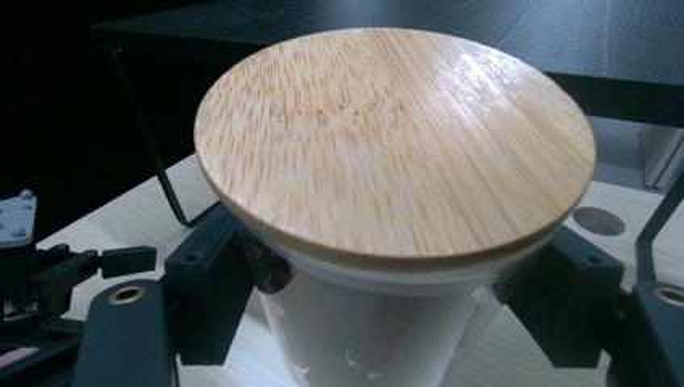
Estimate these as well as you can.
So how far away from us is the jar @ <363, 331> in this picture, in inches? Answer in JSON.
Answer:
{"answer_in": 2.6}
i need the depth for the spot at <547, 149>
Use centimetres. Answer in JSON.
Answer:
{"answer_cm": 6.5}
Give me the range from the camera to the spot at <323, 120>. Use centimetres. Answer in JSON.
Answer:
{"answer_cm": 7.2}
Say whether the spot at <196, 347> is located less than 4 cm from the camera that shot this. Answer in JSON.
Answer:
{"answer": false}
